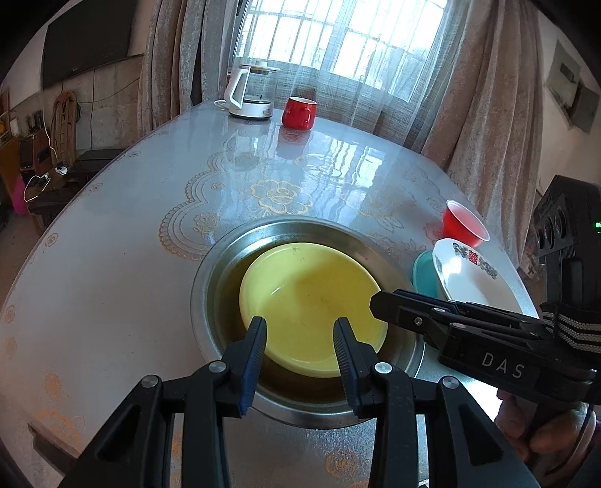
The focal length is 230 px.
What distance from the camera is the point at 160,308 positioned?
17.3 cm

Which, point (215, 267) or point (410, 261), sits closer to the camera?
point (215, 267)

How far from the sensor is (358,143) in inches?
24.59

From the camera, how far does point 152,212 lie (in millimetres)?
244

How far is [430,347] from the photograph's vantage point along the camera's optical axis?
21.1 centimetres

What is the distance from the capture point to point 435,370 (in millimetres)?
193

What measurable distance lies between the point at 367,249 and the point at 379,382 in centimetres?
15.4

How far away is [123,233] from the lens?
0.212 m

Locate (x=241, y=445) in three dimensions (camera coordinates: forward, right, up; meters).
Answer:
(0.122, -0.040, -0.130)

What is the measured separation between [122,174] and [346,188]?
39.5 cm

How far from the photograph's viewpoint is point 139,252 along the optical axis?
0.664ft

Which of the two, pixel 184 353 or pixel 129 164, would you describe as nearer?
pixel 184 353

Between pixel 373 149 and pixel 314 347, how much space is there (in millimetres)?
642

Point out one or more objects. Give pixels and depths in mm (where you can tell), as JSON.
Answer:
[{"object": "steel basin", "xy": [210, 277], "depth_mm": 148}, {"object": "bench", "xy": [94, 164]}, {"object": "yellow bowl", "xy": [313, 306], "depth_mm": 197}]

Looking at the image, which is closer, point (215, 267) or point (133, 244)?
point (215, 267)

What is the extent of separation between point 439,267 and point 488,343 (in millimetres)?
192

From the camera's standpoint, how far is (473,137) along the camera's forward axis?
69.4 centimetres

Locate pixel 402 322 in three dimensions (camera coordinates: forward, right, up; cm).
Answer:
(12.7, 6.3, -3.6)
